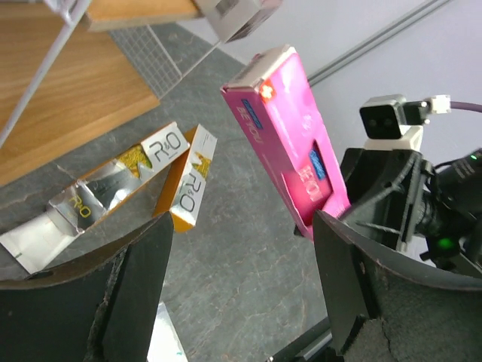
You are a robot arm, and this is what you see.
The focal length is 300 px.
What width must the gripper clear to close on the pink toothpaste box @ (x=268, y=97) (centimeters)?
5.0
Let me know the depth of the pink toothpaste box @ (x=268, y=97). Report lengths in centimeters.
16.6
